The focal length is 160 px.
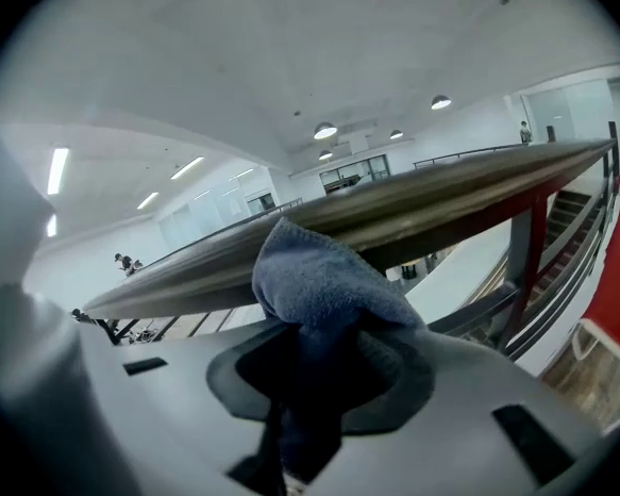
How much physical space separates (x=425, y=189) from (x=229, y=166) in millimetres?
6129

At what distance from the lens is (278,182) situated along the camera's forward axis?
523.5cm

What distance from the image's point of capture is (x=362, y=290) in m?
0.093

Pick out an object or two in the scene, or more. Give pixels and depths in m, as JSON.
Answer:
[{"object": "cloth", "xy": [320, 286], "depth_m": 0.093}]

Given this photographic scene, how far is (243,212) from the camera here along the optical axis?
16.818ft

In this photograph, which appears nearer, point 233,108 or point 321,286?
point 321,286

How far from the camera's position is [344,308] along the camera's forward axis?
93 mm

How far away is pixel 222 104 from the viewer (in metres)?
1.805

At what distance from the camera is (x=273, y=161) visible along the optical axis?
4256mm

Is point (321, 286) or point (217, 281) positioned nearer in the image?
point (321, 286)

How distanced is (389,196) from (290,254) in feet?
0.320

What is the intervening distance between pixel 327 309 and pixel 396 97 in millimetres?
6075

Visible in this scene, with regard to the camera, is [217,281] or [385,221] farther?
[217,281]

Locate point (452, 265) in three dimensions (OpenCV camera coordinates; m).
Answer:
(1.982, 0.279, 1.781)

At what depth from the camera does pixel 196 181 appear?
491.1 cm

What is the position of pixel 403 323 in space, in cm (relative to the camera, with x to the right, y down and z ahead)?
(5.8, 4.8, 8.7)

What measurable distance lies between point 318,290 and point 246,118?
3863 mm

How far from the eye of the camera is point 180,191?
4.979 metres
